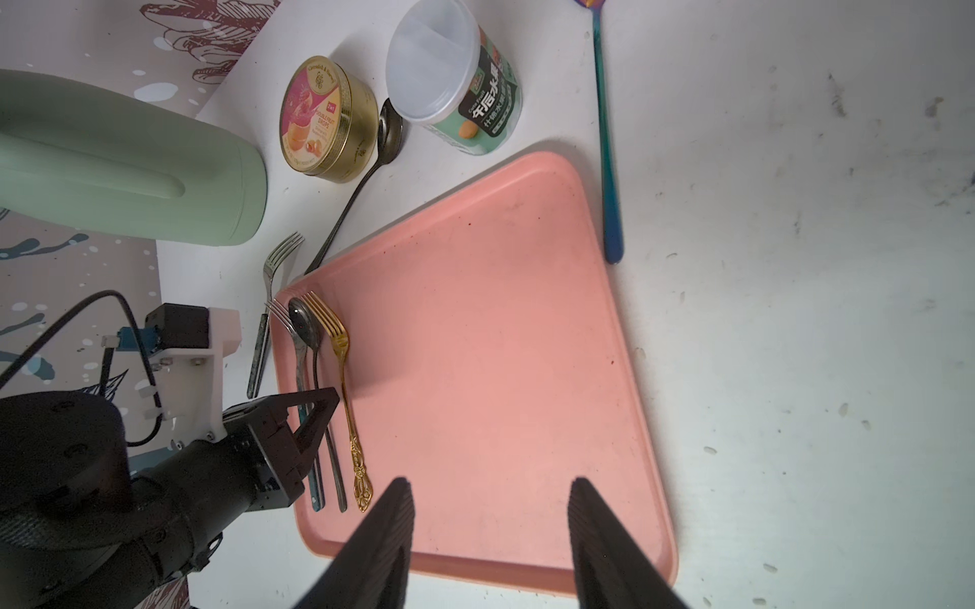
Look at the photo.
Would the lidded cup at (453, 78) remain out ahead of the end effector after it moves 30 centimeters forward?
No
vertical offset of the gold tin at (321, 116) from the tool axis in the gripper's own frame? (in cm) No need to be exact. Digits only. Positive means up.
9
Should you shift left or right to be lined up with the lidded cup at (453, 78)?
left
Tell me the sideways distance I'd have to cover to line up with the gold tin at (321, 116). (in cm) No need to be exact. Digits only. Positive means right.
-15
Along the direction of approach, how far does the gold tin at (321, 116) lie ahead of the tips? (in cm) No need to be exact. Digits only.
28
